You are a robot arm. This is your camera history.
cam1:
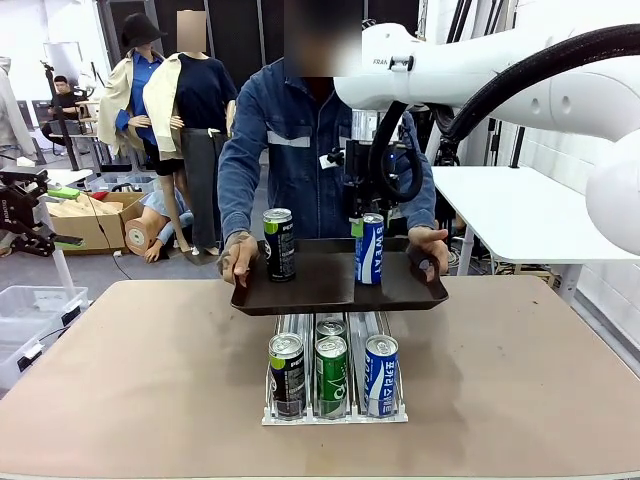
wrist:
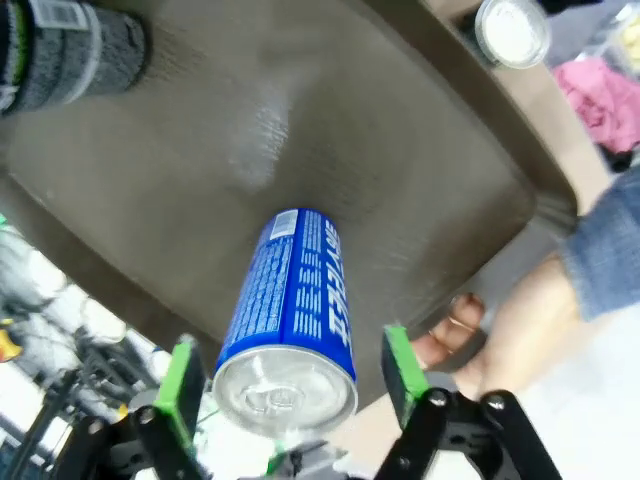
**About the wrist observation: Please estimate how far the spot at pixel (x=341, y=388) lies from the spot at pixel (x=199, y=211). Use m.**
0.169

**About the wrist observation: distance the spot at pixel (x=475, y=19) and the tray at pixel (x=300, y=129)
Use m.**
0.142

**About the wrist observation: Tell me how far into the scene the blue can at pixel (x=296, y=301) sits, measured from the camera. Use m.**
0.127

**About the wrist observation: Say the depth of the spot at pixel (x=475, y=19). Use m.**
0.194

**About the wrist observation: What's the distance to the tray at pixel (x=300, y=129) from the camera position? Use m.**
0.210

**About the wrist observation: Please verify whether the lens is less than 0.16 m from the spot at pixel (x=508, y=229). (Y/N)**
N

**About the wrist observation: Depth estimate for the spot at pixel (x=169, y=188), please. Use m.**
0.226

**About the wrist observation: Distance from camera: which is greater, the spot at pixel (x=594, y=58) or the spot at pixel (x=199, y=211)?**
spot at pixel (x=594, y=58)

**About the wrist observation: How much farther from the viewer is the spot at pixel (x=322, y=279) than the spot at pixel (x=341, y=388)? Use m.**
0.042

